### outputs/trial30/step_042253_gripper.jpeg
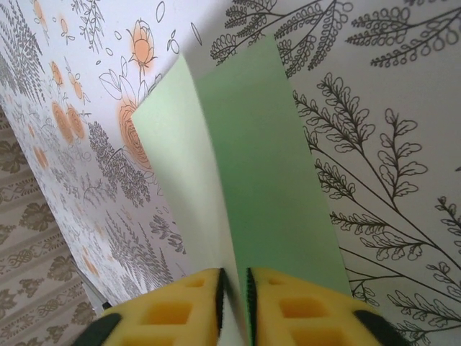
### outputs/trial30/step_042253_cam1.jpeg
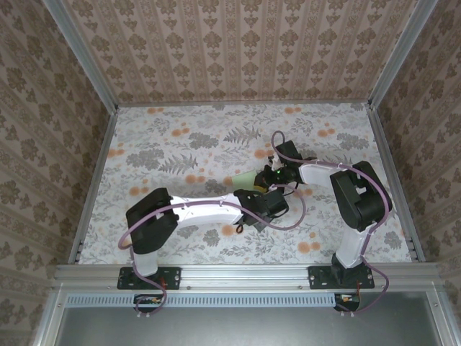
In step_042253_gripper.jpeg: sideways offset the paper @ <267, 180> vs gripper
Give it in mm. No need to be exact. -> Maybe 10 mm right.
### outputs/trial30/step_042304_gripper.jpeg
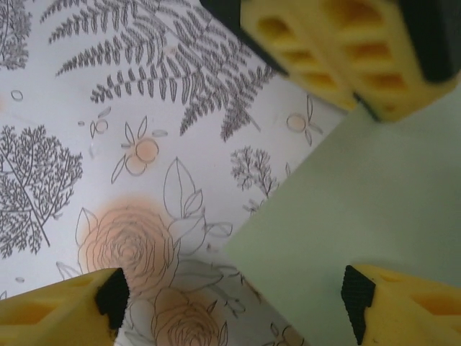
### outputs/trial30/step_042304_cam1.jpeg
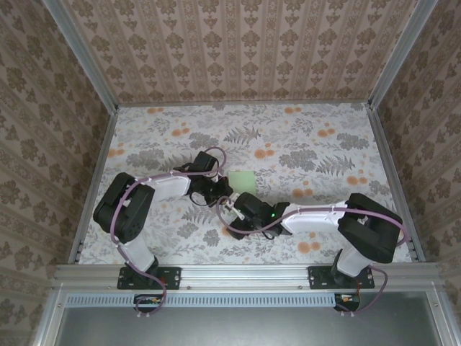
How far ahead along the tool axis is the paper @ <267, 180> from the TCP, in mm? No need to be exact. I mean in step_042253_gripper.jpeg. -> Roughly 12 mm ahead of the tips.
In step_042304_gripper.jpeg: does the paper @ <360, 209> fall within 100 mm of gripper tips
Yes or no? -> Yes.
